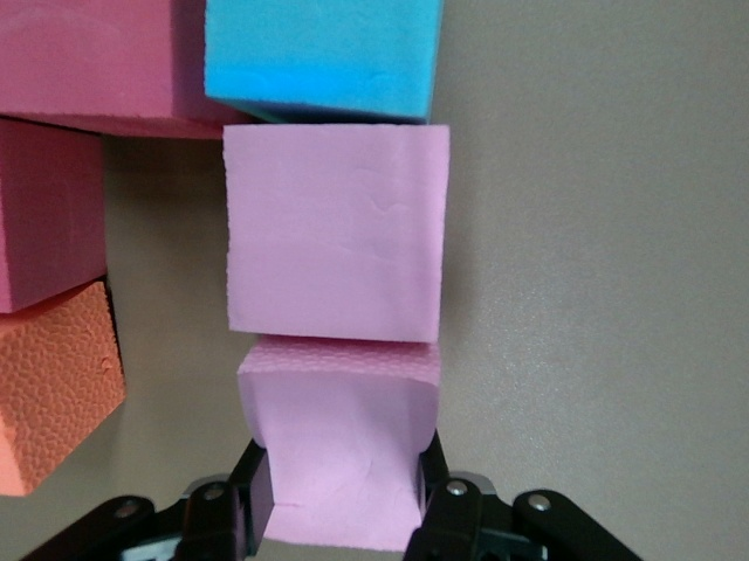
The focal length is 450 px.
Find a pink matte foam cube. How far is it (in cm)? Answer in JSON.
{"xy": [50, 164], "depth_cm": 15.7}
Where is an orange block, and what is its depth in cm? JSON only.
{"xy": [61, 368], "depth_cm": 17.1}
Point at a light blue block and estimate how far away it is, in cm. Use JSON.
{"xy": [295, 61], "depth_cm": 11.8}
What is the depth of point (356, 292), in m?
0.128
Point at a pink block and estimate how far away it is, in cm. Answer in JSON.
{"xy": [336, 205], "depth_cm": 12.3}
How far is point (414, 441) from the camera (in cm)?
13.6
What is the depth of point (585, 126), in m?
0.168
